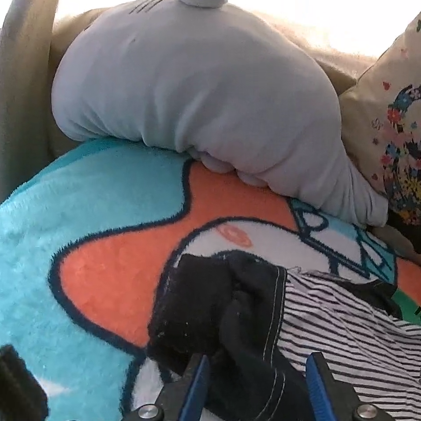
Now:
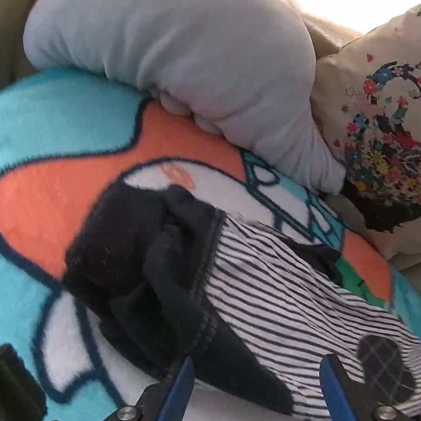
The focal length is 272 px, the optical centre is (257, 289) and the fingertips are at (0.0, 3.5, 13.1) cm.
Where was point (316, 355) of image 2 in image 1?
[381, 389]
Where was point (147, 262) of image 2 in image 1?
[223, 329]
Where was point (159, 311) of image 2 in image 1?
[238, 371]
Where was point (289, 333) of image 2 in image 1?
[356, 372]
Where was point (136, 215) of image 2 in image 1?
[208, 287]
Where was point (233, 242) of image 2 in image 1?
[296, 296]
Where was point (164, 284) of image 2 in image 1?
[240, 347]
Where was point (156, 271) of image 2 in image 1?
[231, 336]
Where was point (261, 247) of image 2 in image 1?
[322, 296]
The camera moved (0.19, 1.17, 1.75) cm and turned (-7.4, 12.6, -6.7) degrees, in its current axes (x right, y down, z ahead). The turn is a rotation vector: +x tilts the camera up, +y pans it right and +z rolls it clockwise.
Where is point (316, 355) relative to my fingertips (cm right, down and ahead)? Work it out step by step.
In image 1: (381, 389)
Lens distortion: too large to triangulate
Estimated depth ≈ 18.9 cm
Right of the camera ≈ 4.2 cm
Down from the camera ≈ 4.8 cm
From the fingertips = (right, down, depth) - fingertips = (4.2, 4.8, 18.9) - (0.0, 3.5, 13.1) = (4.2, 1.3, 5.8) cm
If I closed now, would that point be between the fingertips? no
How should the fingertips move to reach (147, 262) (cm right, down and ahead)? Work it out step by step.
In image 1: (223, 329)
Lens distortion: too large to triangulate
Estimated depth ≈ 12.3 cm
Right of the camera ≈ -5.3 cm
Down from the camera ≈ -1.3 cm
From the fingertips = (right, down, depth) - fingertips = (-5.3, -1.3, 12.3) - (0.0, 3.5, 13.1) = (-5.3, -4.8, -0.8) cm
If I closed now, would that point be between the fingertips? no
